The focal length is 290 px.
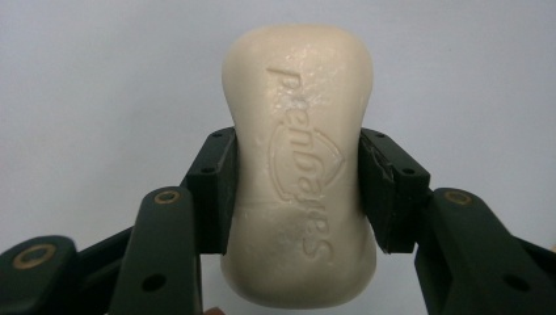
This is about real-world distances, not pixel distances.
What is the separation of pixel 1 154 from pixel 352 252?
194 mm

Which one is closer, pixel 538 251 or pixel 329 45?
pixel 538 251

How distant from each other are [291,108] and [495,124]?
0.167 m

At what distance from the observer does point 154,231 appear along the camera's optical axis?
6.1cm

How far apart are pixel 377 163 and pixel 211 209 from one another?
0.163 ft

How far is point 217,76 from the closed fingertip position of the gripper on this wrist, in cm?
9.0

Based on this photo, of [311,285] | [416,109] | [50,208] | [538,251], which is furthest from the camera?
[416,109]

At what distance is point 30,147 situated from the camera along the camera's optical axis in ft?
0.525

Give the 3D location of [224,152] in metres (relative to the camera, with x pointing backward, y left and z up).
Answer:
(-0.086, 0.016, 0.001)

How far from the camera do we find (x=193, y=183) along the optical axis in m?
0.075

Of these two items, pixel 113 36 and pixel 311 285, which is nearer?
pixel 311 285

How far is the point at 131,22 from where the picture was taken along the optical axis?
17.5 cm

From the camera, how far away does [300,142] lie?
8.8 cm

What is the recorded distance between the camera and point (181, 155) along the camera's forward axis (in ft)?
0.543

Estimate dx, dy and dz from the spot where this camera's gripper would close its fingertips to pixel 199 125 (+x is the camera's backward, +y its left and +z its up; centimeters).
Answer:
(-6.1, 5.1, 1.5)

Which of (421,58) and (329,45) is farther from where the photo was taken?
(421,58)

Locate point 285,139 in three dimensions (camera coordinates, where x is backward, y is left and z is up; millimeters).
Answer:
(-88, -2, 6)

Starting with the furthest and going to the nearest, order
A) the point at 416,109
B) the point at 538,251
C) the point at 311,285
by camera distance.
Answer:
1. the point at 416,109
2. the point at 311,285
3. the point at 538,251

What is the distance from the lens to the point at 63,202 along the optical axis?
15.7 cm

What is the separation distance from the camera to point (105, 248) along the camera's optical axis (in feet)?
0.221

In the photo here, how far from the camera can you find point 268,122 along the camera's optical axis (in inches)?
3.46

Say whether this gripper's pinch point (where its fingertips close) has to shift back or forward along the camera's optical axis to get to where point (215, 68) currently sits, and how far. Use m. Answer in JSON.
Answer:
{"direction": "forward", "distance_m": 0.067}

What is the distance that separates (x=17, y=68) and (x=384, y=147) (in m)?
0.208

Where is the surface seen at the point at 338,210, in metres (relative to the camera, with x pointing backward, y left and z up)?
(-0.088, -0.019, -0.016)

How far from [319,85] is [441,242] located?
5.3 centimetres

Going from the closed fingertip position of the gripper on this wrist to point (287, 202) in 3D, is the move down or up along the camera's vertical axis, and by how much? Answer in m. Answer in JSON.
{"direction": "down", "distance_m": 0.018}
